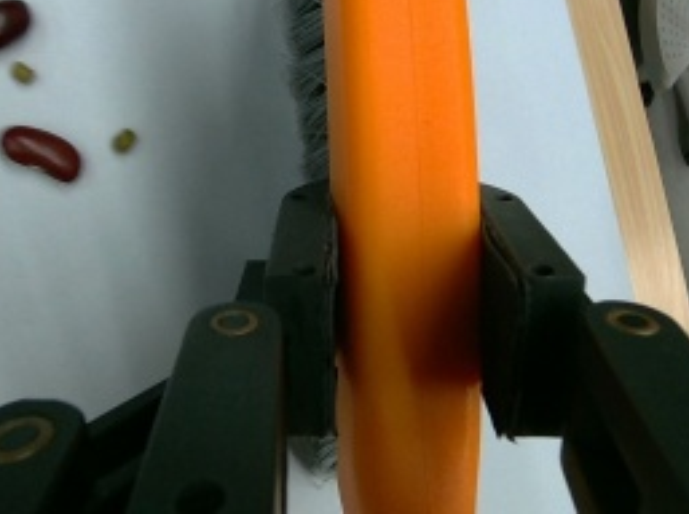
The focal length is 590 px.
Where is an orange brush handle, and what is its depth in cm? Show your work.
Location: (398, 65)
Endpoints: (334, 194), (476, 189)
Size in the image = √((476 - 334)² + (194 - 189)²) = 142 px
Actual size ≈ 2.1 cm
Depth = focal length × actual size / size in the image = 590 × 2.1 / 142 = 8.7 cm
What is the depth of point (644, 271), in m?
0.303
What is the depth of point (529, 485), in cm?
20.0
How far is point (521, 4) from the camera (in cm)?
22.8
